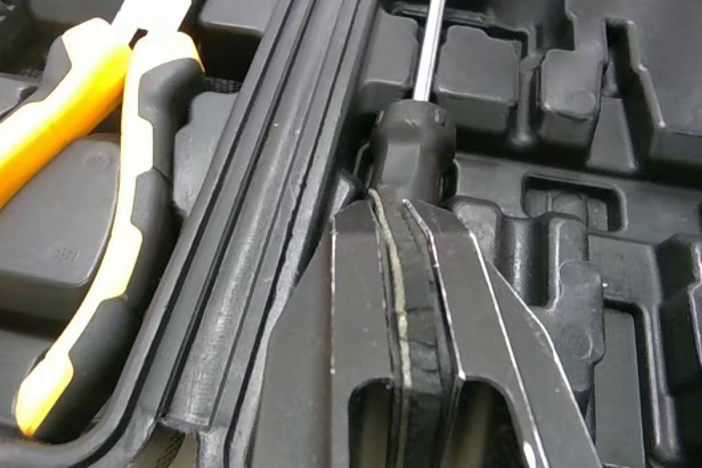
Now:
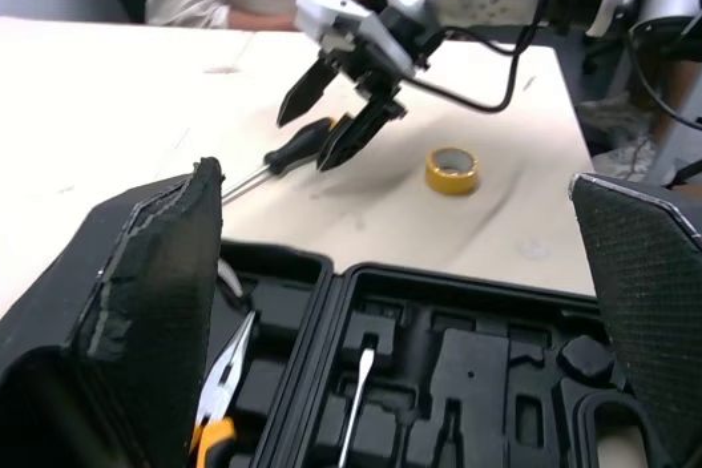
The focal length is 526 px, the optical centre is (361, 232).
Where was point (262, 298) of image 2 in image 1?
out of view
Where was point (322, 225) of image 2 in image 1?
out of view
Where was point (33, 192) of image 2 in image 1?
out of view
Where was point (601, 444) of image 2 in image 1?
out of view
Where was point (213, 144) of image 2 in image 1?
out of view
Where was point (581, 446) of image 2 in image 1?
out of view
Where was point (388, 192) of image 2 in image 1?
out of view
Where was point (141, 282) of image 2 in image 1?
on the gripper
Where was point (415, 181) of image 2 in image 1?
out of view
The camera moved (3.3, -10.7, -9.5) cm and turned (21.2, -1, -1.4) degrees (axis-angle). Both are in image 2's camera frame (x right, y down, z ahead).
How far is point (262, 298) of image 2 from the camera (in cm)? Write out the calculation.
In image 1: out of view, so can't triangulate
Estimated depth ≈ 33.1 cm
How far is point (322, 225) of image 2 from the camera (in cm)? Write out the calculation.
In image 1: out of view, so can't triangulate
Estimated depth ≈ 41.9 cm
